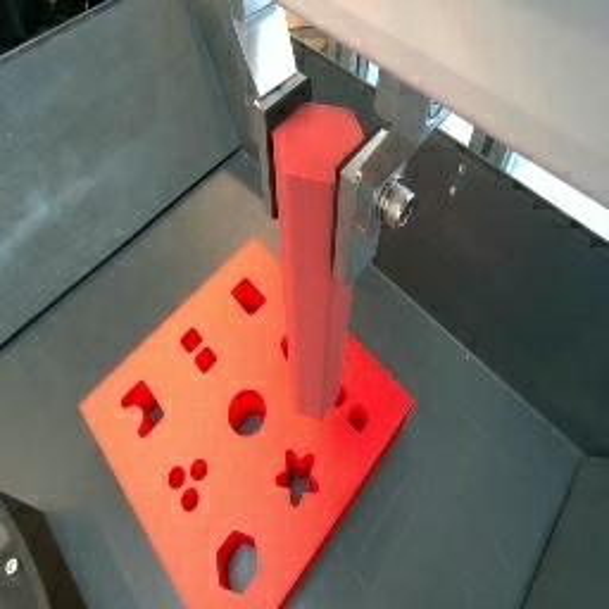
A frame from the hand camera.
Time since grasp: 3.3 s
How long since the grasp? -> 3.3 s
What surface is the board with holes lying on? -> It is lying on a plain dark grey surface with raised sides.
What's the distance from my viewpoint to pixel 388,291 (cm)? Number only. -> 46.8
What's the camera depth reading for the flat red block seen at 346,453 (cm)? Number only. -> 33.3
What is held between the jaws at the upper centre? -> A long hexagonal peg
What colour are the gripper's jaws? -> Metallic grey
